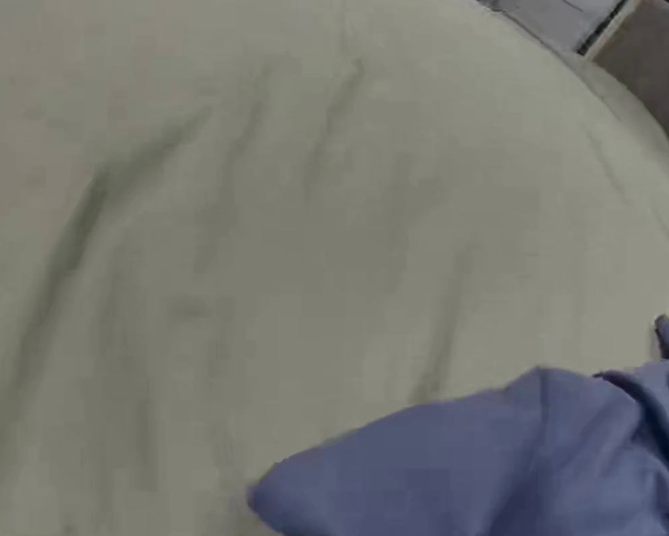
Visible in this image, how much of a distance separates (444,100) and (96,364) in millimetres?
325

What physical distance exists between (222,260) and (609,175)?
1.444 feet

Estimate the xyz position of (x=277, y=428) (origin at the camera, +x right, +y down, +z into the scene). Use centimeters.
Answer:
(-2.1, 5.4, 12.4)

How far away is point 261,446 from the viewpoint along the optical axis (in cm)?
11.9

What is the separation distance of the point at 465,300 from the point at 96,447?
170 millimetres

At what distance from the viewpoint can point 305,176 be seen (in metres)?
0.21

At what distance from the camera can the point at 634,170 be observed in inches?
17.34

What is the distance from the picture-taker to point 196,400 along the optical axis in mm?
123

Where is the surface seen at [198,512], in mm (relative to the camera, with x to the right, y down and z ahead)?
(-47, 73, 101)

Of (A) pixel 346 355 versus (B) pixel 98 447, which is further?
(A) pixel 346 355

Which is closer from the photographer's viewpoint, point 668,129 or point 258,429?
point 258,429

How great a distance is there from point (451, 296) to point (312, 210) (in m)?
0.08

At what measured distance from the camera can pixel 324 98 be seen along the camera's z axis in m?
0.26

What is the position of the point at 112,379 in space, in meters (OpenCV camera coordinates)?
(-0.080, 0.034, 0.120)

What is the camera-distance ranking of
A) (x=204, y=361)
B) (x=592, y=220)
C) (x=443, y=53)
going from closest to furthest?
(x=204, y=361)
(x=592, y=220)
(x=443, y=53)

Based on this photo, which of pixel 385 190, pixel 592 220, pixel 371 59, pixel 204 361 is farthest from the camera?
pixel 371 59

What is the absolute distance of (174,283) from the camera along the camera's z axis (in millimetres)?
149

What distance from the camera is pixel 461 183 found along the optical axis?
0.804 feet

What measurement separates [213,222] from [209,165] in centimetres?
4.0

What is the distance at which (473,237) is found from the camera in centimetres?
21.4

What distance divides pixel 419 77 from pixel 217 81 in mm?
189

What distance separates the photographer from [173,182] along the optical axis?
7.14 inches

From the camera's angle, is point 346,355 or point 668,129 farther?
point 668,129
